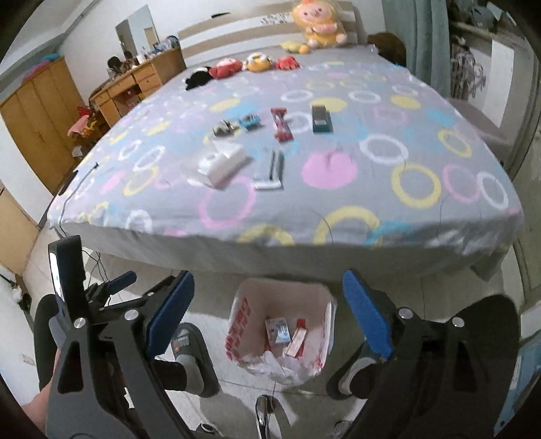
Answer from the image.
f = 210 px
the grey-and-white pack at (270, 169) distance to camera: 347 millimeters
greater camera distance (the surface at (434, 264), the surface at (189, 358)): the surface at (189, 358)
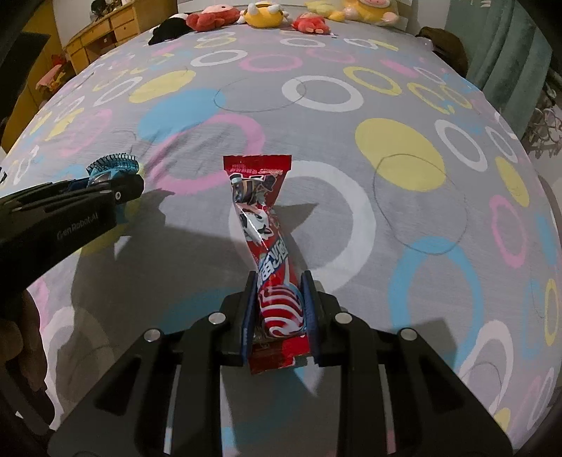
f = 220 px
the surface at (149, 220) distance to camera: 144 millimeters
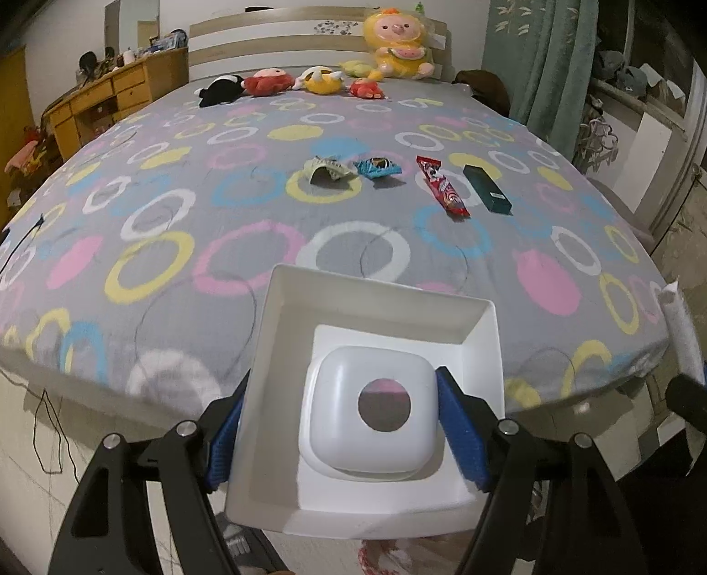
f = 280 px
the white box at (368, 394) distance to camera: 93 millimeters
